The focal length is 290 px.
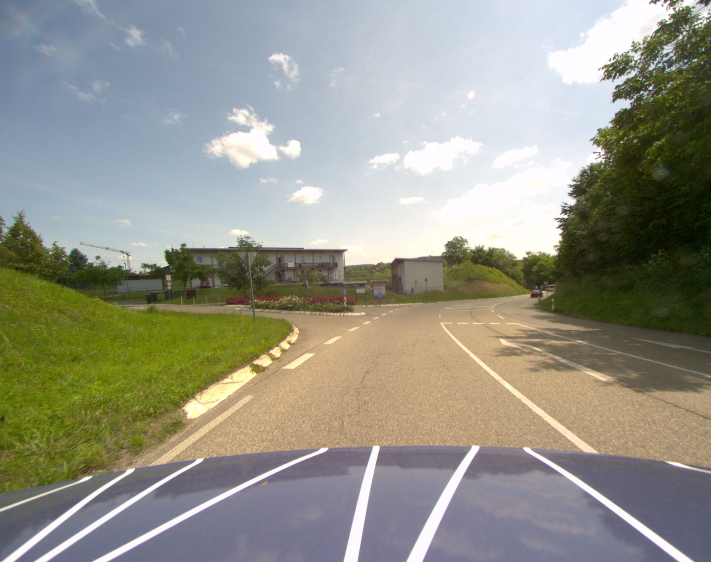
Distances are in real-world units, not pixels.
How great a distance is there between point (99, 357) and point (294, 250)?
53368mm

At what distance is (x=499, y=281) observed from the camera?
71.2 meters

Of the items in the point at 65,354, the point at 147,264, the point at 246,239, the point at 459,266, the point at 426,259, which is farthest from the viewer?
the point at 459,266

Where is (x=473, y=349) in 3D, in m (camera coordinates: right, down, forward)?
(3.39, 1.94, 8.02)

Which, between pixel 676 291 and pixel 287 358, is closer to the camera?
pixel 287 358

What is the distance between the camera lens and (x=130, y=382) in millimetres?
5003

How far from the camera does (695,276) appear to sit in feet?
37.4

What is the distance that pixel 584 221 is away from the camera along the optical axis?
62.9 ft

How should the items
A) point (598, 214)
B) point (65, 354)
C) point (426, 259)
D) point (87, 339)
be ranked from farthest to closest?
point (426, 259)
point (598, 214)
point (87, 339)
point (65, 354)

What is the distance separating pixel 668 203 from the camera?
13.4 metres

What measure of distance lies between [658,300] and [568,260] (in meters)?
13.6

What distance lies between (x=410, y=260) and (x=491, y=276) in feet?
95.1

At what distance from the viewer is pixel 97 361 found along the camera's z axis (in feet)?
20.4

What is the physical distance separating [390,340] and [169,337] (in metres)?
6.93

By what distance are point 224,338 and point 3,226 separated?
37.8 feet

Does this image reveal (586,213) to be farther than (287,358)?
Yes

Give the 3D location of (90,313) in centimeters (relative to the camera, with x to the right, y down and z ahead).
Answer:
(-771, 99, 918)

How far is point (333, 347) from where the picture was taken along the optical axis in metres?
9.08

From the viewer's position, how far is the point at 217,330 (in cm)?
1209

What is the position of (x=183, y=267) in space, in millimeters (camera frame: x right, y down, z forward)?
(-22589, -1595, 40963)

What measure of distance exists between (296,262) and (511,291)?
50.5 m

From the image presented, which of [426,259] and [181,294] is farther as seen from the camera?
[426,259]

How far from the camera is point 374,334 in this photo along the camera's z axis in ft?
38.7
